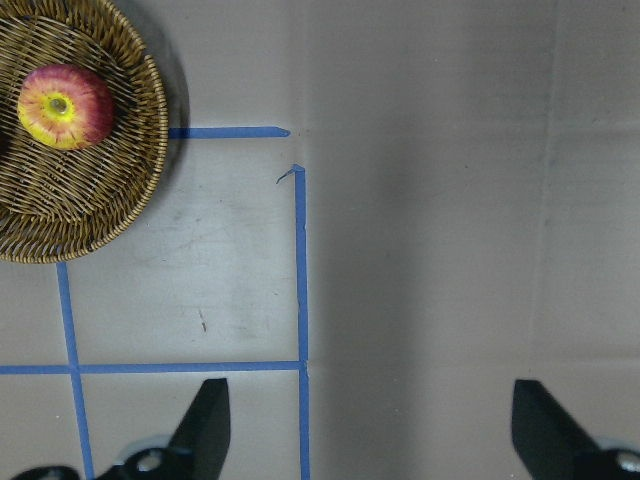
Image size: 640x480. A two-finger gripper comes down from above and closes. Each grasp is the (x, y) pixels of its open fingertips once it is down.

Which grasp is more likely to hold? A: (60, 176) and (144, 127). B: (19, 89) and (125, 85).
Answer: B

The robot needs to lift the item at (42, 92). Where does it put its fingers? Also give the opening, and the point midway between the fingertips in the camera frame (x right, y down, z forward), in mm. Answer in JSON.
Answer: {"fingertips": [[70, 160], [76, 54]], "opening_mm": 89, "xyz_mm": [-213, -111, 392]}

